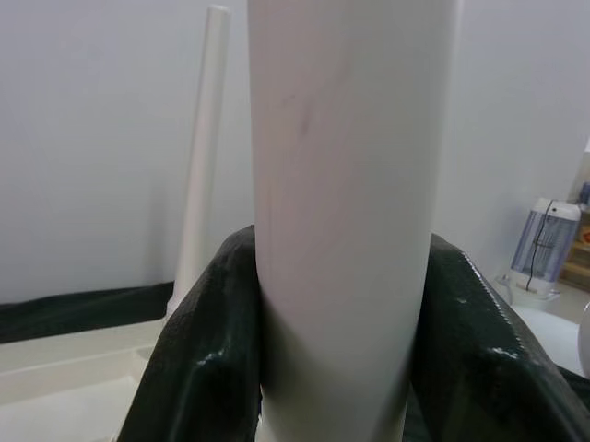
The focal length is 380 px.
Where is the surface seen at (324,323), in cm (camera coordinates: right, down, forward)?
(0.4, 1.7, 6.1)

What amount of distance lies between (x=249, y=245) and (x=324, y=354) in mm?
24

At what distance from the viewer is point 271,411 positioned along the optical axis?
72mm

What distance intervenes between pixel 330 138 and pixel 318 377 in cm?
4.0

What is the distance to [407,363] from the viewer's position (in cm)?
6.7

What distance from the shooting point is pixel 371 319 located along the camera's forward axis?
59 millimetres

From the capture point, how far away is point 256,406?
0.061 meters

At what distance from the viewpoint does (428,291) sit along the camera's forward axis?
0.064 metres

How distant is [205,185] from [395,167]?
0.348 meters

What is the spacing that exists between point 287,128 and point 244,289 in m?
0.027

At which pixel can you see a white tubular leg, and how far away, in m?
(342, 202), 0.056 m

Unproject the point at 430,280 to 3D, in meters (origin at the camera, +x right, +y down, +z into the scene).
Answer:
(0.023, 0.011, 0.066)

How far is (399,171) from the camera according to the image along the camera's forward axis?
0.181ft

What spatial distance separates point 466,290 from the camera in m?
0.061

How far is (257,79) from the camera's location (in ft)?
0.200
